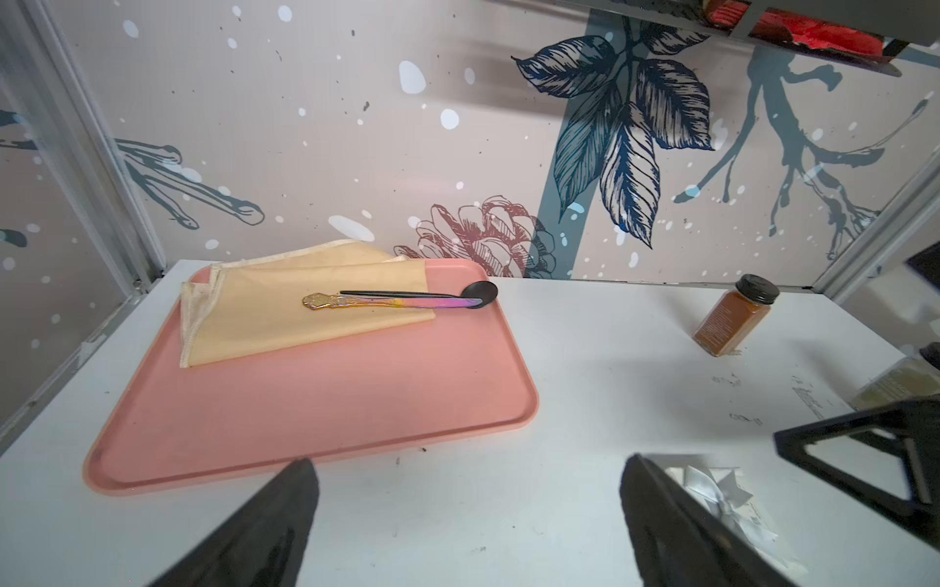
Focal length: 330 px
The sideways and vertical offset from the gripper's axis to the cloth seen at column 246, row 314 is 9.8 in to the left and 4.2 in down.
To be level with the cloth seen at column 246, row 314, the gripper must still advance 10.1 in.
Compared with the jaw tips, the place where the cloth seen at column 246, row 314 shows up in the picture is higher.
